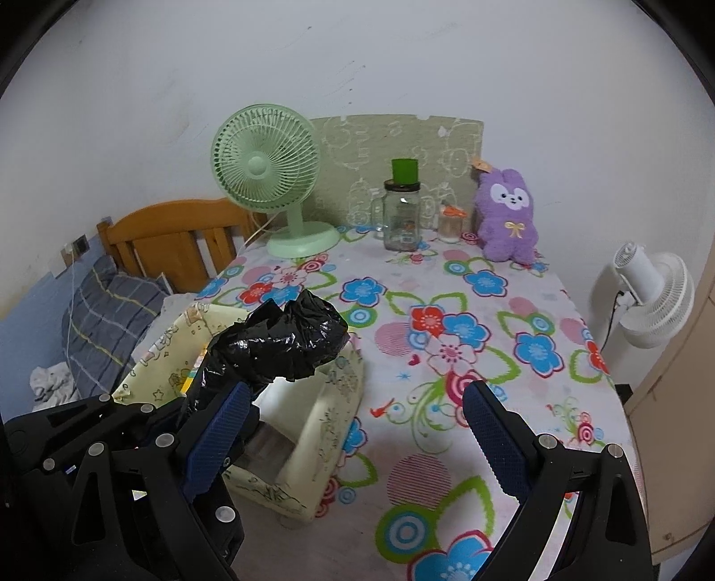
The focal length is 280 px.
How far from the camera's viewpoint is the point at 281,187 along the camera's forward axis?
44.9 cm

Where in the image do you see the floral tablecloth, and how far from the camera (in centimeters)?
(447, 349), 33.7 centimeters

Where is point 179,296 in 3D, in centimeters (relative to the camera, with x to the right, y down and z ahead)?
(-50.0, -3.0, 67.2)

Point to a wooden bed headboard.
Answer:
[170, 237]

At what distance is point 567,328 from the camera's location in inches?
13.47

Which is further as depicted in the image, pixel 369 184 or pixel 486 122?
pixel 369 184

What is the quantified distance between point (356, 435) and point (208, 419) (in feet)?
0.670

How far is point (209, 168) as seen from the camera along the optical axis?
65.9 cm

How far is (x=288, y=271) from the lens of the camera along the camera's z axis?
528 millimetres

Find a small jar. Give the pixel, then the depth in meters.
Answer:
(450, 226), 0.565 meters

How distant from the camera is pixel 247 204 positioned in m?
0.489

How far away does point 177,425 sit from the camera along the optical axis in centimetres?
10.2

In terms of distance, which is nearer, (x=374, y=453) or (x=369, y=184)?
(x=374, y=453)

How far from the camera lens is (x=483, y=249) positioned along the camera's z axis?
1.735ft

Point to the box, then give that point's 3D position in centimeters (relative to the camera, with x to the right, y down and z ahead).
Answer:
(331, 429), at (-1.8, 9.2, 19.1)

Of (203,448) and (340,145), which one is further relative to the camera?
(340,145)

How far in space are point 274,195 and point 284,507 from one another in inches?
18.63

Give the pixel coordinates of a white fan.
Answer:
(648, 304)

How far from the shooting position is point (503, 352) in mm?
323

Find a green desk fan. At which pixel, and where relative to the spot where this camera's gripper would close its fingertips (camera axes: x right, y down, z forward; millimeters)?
(268, 179), offset (-153, -260, 303)

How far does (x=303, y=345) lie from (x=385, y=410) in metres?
0.188

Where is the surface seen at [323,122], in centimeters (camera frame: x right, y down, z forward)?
(-7.5, -43.9, 55.0)

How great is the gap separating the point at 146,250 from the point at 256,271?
2.398 ft
